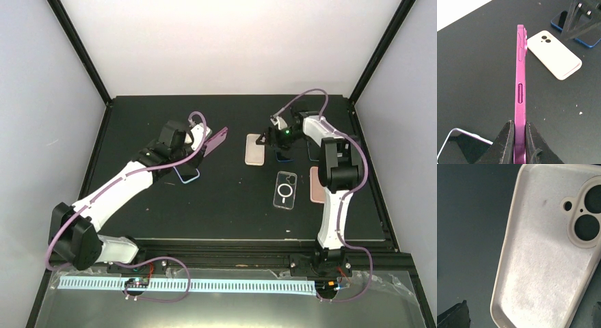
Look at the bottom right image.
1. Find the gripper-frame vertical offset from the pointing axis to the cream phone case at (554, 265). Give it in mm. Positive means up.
9
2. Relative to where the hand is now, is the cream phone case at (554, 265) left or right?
right
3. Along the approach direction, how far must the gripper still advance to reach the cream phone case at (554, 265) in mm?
36
